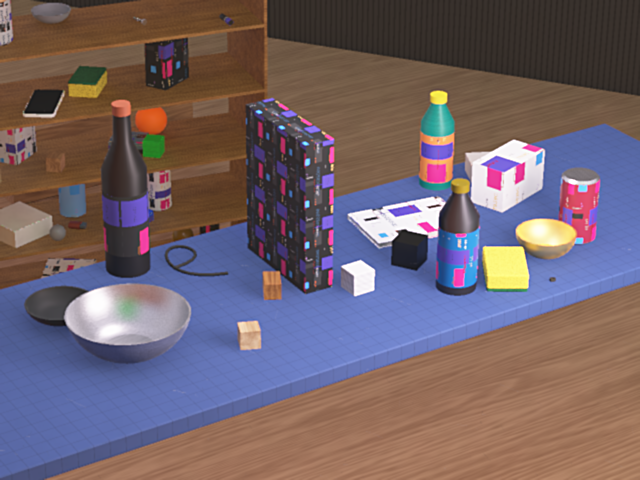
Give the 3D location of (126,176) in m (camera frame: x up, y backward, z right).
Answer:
(0.104, -3.044, -0.316)

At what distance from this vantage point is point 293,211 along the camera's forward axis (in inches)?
119.94

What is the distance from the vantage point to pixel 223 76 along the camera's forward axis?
15.230 feet

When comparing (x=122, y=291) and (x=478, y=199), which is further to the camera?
(x=478, y=199)

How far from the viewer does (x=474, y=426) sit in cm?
416.3

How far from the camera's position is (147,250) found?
3.130 meters

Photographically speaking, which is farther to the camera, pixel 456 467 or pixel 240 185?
pixel 240 185

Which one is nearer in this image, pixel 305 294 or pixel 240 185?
pixel 305 294

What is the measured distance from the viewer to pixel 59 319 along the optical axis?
2.944 m

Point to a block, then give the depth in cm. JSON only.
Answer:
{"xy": [271, 285], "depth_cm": 305.0}

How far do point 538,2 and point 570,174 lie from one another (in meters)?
2.761

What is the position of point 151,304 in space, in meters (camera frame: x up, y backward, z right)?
(-0.103, -2.971, -0.269)

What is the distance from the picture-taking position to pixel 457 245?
3037mm

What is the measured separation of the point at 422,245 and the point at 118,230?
51.3cm

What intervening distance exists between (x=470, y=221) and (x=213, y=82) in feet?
5.580

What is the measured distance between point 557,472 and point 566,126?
1.886m

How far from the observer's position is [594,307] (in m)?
4.657

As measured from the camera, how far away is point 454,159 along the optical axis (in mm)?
5449
